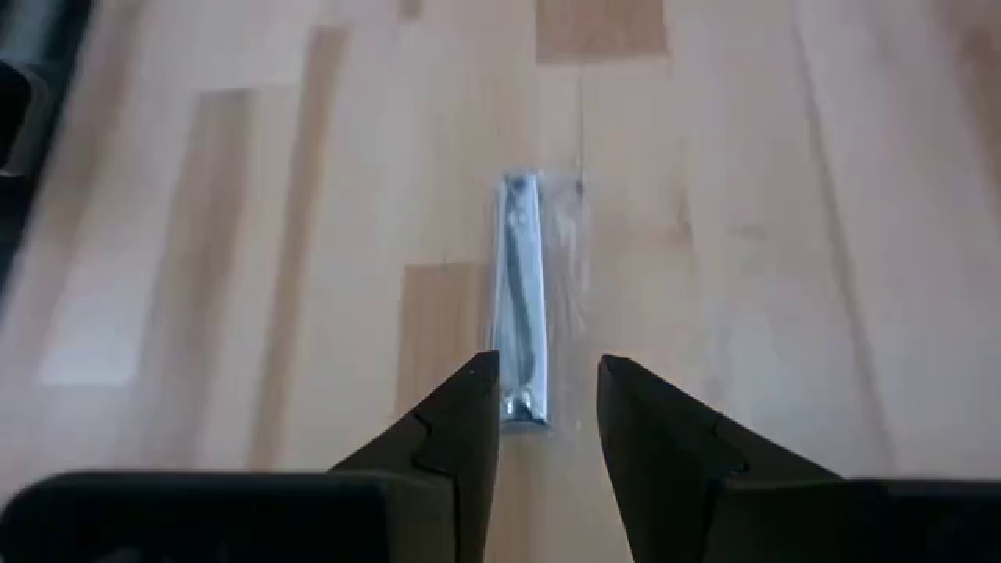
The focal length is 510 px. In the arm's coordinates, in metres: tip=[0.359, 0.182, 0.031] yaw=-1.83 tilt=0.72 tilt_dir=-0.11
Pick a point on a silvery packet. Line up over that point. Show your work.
Silvery packet: pixel (524, 297)
Where the gripper would land: (555, 389)
Gap right in the picture ~ -0.008 m
Gap up in the picture ~ 0.027 m
Picture right, in the arm's axes = (cos(yaw), sin(yaw)) = (cos(-1.83), sin(-1.83)) = (-0.256, -0.967)
Picture up, in the arm's axes = (-sin(yaw), cos(yaw)) = (0.967, -0.256)
Move = gap right * picture right + gap up * picture up = -0.008 * (-0.256, -0.967) + 0.027 * (0.967, -0.256) = (0.028, 0.001) m
Target = tip + move = (0.359, 0.182) + (0.028, 0.001) = (0.387, 0.183) m
Distance to move = sqrt(0.028**2 + 0.001**2) = 0.028 m
Lined up to begin with (within 0.02 m)? 0.028 >= 0.02, so no
